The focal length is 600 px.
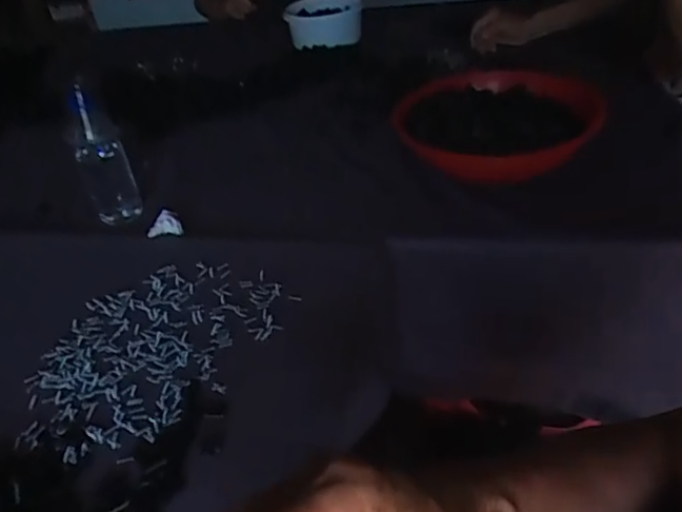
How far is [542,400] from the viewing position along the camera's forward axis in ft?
2.558

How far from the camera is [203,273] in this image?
0.656m

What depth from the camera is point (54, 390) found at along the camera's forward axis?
0.542 m

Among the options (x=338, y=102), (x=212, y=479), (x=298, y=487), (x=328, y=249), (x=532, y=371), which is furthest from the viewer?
(x=338, y=102)

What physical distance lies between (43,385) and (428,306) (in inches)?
14.99

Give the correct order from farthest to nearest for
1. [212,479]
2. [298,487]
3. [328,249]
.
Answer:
[328,249] → [212,479] → [298,487]

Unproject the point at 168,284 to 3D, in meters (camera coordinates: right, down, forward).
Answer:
(-0.185, 0.031, 0.645)

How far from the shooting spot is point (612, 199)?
0.763 m

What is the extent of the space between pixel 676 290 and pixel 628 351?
0.100 m

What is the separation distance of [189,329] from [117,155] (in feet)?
1.027

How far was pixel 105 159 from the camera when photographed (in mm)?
772

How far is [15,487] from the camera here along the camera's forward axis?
44.7 centimetres

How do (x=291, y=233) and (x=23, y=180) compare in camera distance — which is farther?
(x=23, y=180)

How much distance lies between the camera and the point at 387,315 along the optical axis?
0.643 m

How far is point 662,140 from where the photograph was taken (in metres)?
0.736

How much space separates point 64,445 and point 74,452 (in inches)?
0.53

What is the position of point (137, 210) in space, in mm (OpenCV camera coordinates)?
(-281, -63, 826)

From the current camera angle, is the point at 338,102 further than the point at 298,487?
Yes

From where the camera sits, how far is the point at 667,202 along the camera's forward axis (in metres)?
0.785

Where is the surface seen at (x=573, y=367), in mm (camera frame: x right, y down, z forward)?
(292, 140, 754)

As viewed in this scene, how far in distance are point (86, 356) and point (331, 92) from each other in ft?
2.224

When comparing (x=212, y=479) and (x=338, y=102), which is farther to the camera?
(x=338, y=102)

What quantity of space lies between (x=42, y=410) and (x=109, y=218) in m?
0.340
